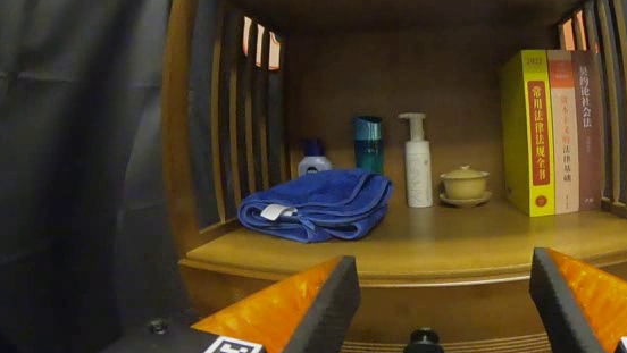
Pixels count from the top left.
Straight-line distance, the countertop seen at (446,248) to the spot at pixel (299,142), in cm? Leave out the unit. 46.1
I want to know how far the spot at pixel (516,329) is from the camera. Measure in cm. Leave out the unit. 31.5
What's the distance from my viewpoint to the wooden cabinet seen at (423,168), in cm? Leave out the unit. 66.6
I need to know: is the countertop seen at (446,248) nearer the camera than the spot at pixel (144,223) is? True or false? True
